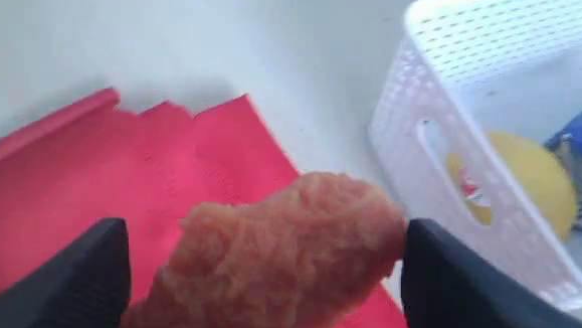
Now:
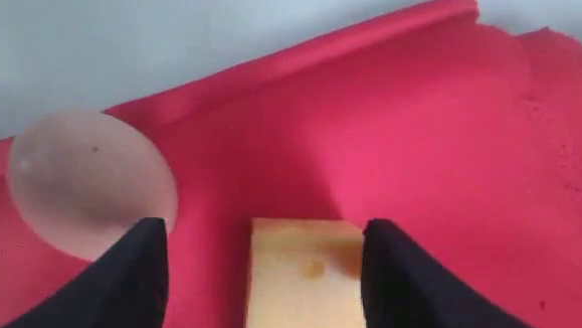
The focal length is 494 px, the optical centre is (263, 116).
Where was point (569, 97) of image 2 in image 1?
[174, 151]
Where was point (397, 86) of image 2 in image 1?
[45, 171]
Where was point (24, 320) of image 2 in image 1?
on the gripper
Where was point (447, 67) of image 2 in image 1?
[85, 149]
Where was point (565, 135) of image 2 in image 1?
[172, 179]
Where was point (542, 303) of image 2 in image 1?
hidden
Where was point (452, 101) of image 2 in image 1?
[88, 173]
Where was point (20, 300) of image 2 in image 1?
out of view
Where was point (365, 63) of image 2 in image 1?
[22, 160]
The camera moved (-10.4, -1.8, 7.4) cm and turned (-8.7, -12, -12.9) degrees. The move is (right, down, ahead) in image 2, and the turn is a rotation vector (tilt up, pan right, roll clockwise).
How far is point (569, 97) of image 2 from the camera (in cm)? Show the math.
Same point in image 1: (174, 151)
Lens distortion: small
Without the rotation = (174, 151) rotated by (8.7, 12, 12.9) degrees = (281, 67)
Shift in x = 281 - 569 = -288 px
Pixels from centre = 281 - 263 = 18 px
Depth = (focal length * move right - pixels from centre * move ahead) / shift = (494 * (-10.4) - 18 * 7.4) / (-288) = (-5137.6 - 133.2) / (-288) = -5270.8 / (-288) = 18.3 cm
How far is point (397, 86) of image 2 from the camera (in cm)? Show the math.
Same point in image 1: (45, 171)
Lens distortion: small
Without the rotation = (45, 171) rotated by (8.7, 12, 12.9) degrees = (161, 59)
Shift in x = 161 - 397 = -236 px
Pixels from centre = 161 - 263 = -102 px
Depth = (focal length * move right - pixels from centre * move ahead) / shift = (494 * (-10.4) - (-102) * 7.4) / (-236) = (-5137.6 - (-754.8)) / (-236) = -4382.8 / (-236) = 18.6 cm
